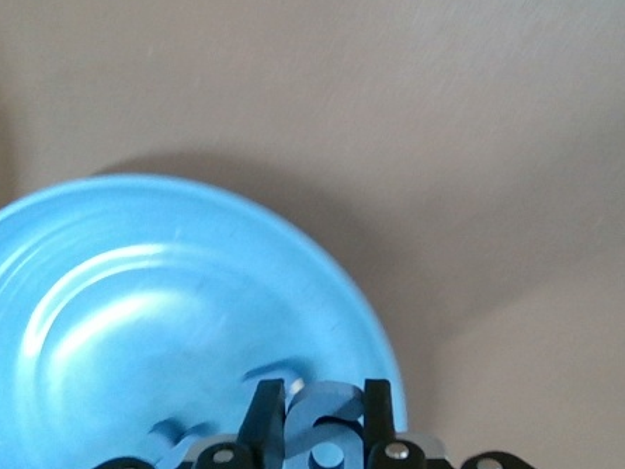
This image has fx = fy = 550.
(1) i need the depth for pixel 146,31
In millimetres, please.
Solution: 213mm or so.
(2) Let me know whether pixel 433,65 is farther from the camera than 400mm.
Solution: no
(3) Range to pixel 150,386 (millimetres)?
Solution: 240mm.
